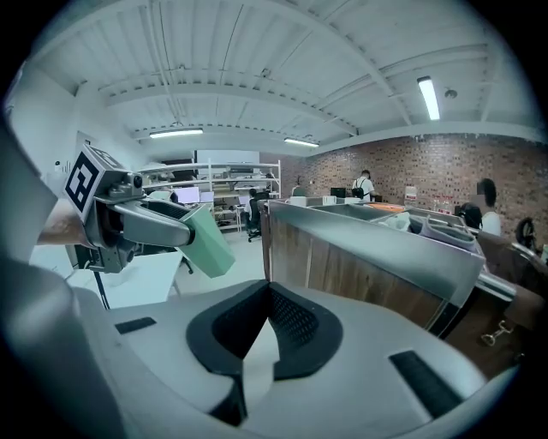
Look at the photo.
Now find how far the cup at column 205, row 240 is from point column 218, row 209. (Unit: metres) 3.31 meters or so.
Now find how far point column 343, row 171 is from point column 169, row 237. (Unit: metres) 4.42 meters or so.
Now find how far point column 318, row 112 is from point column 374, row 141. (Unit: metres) 1.69 meters or so.
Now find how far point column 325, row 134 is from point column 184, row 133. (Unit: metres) 3.85 meters or so.
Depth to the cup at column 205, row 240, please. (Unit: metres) Around 0.14 meters.
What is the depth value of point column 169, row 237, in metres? Looks like 0.11 meters.
